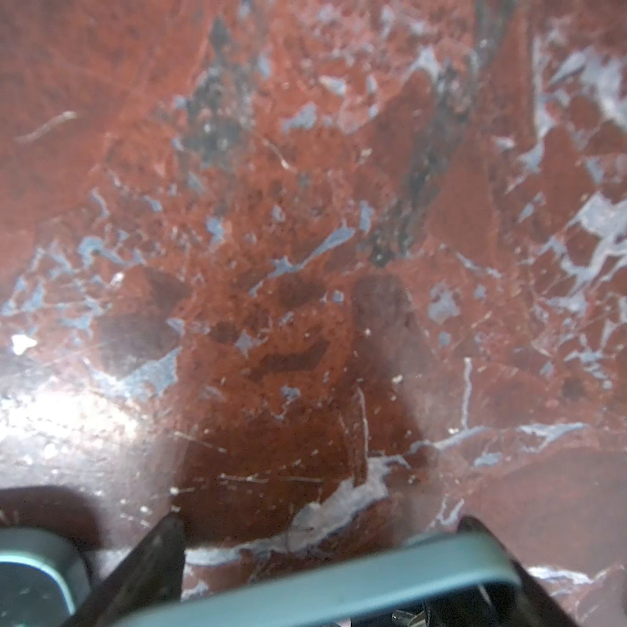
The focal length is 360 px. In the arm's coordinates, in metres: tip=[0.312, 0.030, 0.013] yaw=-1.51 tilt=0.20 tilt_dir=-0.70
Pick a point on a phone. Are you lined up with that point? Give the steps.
Phone: pixel (314, 586)
Where the gripper would land: (305, 510)
Error right in the picture ≈ -0.004 m
Error up in the picture ≈ 0.024 m, after correcting for the viewing angle (in raw pixels, the point is below the landing spot)
Picture right, in the arm's axes = (cos(yaw), sin(yaw)) = (cos(-1.51), sin(-1.51)) = (0.061, -0.998)
Picture up, in the arm's axes = (-sin(yaw), cos(yaw)) = (0.998, 0.061)
Move = error right * picture right + error up * picture up = -0.004 * (0.061, -0.998) + 0.024 * (0.998, 0.061) = (0.024, 0.005) m
New position = tip + move = (0.312, 0.030) + (0.024, 0.005) = (0.336, 0.035) m
Distance to move = sqrt(0.024^2 + 0.005^2) = 0.025 m
Lined up (within 0.02 m)? 0.025 >= 0.02, so no
